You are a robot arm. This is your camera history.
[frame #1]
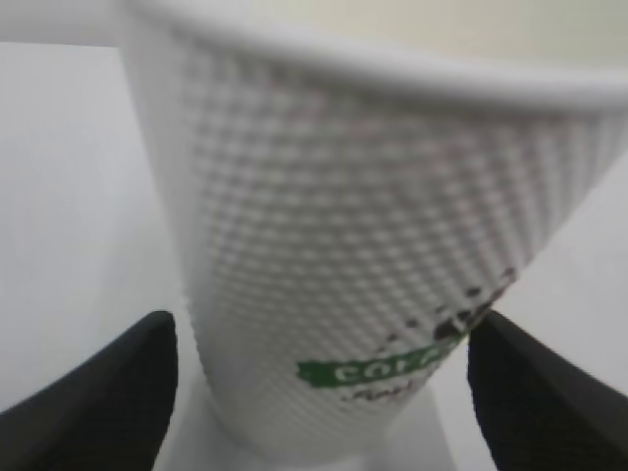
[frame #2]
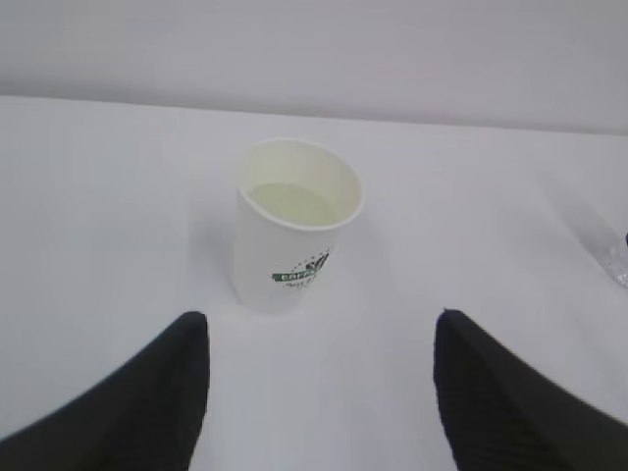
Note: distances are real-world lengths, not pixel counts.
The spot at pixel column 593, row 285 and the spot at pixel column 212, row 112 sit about 43cm from each other.
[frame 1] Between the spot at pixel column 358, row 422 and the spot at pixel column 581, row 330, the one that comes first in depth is the spot at pixel column 358, row 422.
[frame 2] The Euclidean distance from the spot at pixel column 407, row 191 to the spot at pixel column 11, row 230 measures 36cm.
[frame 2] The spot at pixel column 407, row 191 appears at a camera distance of 51cm.
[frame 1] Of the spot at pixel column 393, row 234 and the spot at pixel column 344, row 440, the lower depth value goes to the spot at pixel column 393, row 234.
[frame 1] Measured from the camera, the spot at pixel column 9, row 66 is 25cm away.
